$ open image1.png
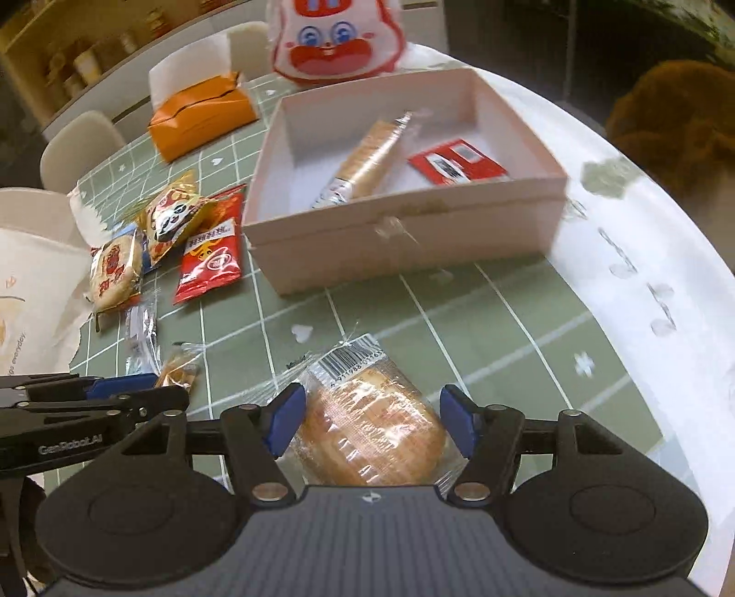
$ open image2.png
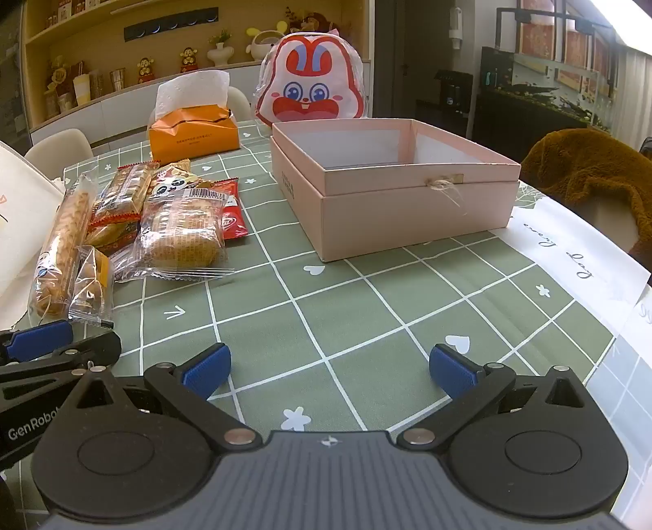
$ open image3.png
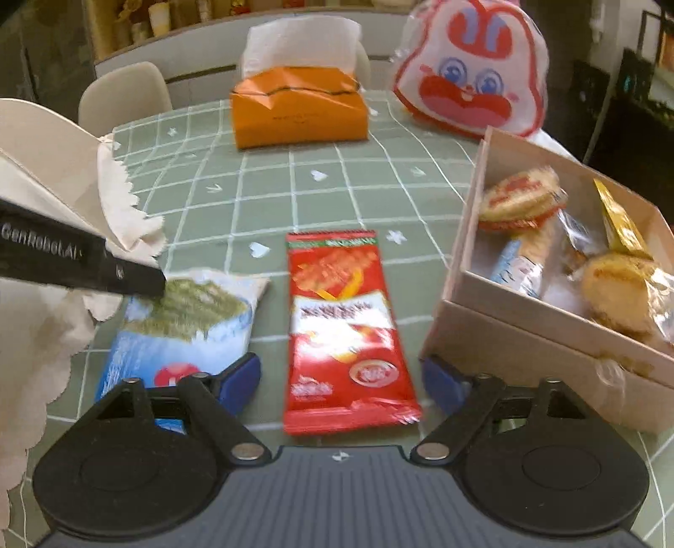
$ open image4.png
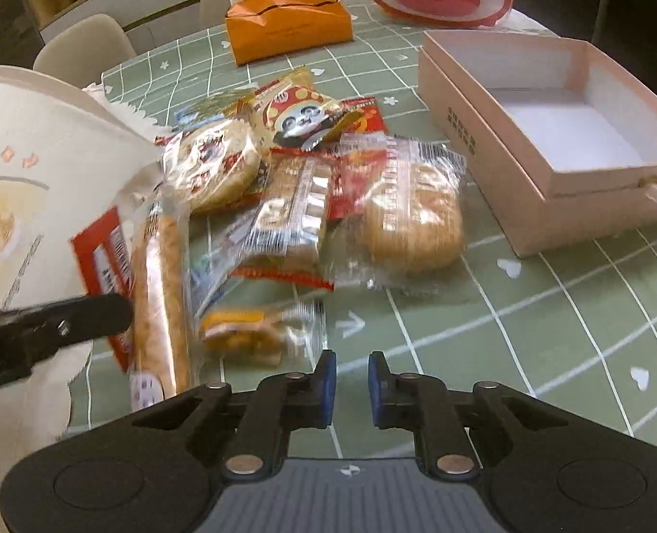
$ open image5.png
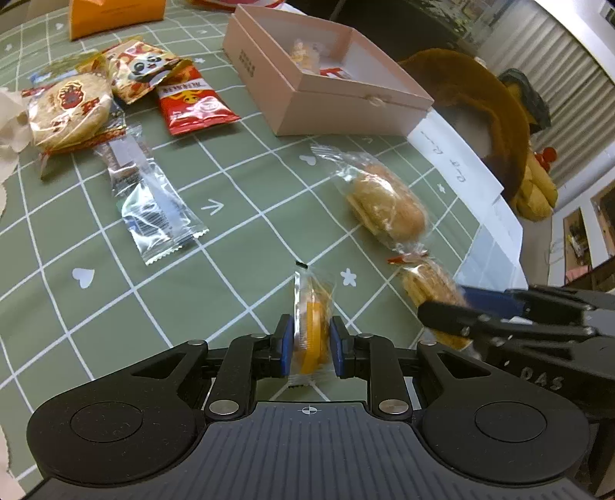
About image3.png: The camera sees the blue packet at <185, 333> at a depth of 15.2 cm.
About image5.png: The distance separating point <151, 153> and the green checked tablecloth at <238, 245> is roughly 10.5 cm.
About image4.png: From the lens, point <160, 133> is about 33.0 cm away.
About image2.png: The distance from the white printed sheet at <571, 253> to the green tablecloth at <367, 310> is 23.5 cm.
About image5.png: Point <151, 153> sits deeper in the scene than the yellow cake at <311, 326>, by 4.7 cm.
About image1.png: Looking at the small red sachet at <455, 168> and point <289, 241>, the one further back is the small red sachet at <455, 168>.
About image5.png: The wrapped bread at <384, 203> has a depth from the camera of 20.5 cm.
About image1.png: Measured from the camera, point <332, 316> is 22.4 cm away.
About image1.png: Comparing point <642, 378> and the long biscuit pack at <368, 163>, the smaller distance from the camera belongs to point <642, 378>.
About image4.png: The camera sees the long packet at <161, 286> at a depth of 17.1 cm.
